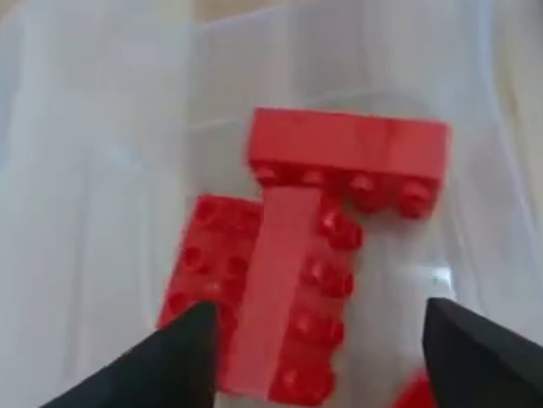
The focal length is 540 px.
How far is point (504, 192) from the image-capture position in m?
0.19

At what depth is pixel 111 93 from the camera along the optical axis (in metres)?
0.24

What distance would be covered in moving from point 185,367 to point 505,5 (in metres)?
0.20

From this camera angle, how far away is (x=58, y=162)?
23.7 cm

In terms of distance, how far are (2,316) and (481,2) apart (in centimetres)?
23.5

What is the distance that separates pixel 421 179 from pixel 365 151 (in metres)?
0.02

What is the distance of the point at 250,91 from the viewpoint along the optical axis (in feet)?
0.75

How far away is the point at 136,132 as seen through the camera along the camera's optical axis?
23.4cm

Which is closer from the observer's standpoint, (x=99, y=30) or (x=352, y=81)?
(x=352, y=81)

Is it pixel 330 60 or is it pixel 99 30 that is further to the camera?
pixel 99 30

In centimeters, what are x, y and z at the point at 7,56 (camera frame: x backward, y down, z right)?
(-26.4, -7.2, -12.9)

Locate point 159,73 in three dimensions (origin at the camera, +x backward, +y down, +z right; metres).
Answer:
(-0.242, -0.058, -0.050)

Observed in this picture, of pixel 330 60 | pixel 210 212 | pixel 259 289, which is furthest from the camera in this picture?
pixel 330 60

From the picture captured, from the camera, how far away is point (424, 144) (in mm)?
167

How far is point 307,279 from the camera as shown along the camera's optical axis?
16.4cm

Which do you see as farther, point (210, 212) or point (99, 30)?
point (99, 30)

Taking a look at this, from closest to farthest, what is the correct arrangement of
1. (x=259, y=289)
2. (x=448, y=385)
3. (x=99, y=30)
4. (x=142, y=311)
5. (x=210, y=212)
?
(x=448, y=385)
(x=259, y=289)
(x=210, y=212)
(x=142, y=311)
(x=99, y=30)

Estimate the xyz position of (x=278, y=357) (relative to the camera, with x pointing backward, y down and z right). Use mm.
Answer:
(-154, 45, 2)

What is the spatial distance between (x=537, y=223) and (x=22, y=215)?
0.21 metres

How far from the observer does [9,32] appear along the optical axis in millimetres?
269

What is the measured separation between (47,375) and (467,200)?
0.570 feet

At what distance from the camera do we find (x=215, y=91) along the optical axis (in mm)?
233

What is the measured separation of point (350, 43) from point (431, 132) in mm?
76
